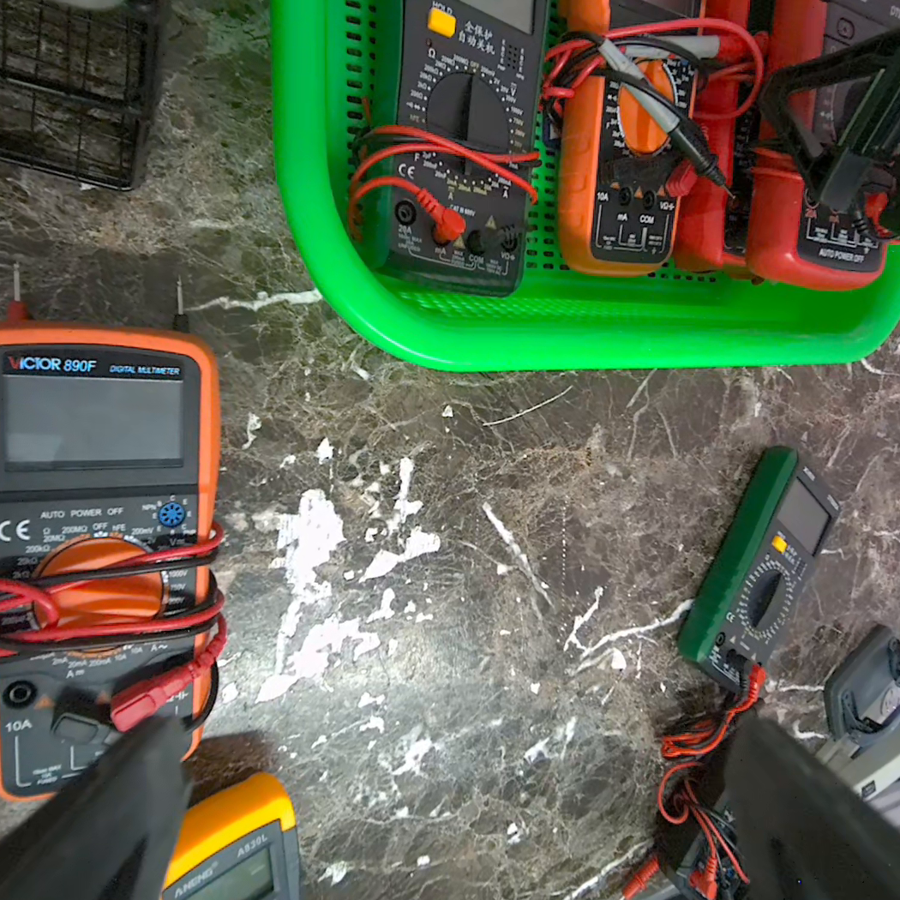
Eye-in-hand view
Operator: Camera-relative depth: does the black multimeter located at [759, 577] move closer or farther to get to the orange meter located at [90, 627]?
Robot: closer
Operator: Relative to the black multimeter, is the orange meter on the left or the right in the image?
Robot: left
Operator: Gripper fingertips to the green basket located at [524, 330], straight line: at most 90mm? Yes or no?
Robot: no
